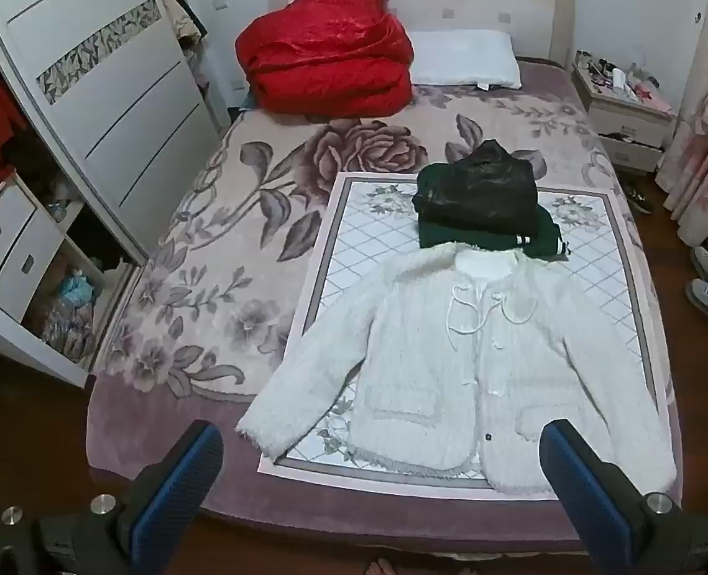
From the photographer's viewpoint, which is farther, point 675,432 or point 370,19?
point 370,19

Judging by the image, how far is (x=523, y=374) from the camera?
0.651m

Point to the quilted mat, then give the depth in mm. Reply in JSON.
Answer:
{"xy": [329, 261], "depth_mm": 894}

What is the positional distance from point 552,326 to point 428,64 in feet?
3.724

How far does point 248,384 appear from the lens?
762 millimetres

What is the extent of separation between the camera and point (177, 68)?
1542 millimetres

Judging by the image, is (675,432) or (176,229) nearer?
(675,432)

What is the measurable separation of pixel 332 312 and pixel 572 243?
1.946 feet

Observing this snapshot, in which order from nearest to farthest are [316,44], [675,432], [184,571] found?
[675,432]
[184,571]
[316,44]

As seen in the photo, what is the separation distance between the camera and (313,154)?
114.1 centimetres

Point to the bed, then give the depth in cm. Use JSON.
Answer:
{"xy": [179, 261], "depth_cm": 99.3}

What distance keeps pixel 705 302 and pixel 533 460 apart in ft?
4.232

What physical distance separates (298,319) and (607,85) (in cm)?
165.4

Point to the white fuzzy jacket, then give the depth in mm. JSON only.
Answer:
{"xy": [459, 362], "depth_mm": 701}

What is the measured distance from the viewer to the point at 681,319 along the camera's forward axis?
1.124 metres

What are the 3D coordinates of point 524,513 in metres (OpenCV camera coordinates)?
(0.291, 0.393, 0.530)

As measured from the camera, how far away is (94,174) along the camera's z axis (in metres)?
1.243

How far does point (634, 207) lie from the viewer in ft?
4.801

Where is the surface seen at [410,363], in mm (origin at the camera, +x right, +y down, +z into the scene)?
(110, 149, 728)

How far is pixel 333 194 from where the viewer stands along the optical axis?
1.021m
